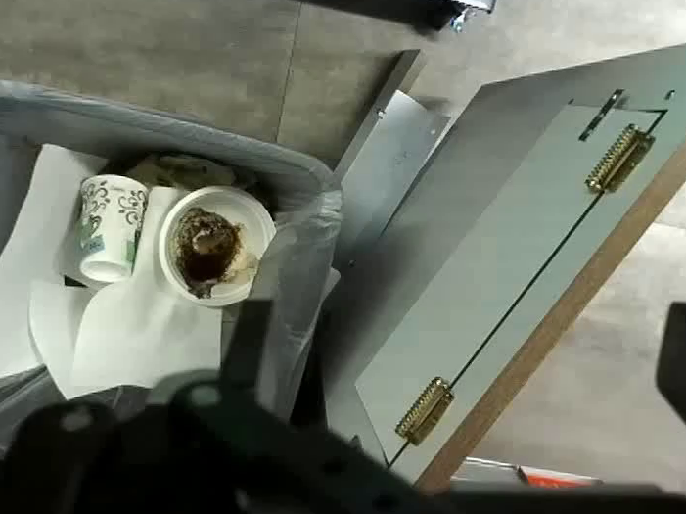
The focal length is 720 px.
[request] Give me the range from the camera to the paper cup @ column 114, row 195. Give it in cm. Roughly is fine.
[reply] 89 cm
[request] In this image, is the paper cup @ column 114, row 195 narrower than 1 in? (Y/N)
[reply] N
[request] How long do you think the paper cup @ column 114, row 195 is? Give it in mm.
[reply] 133 mm
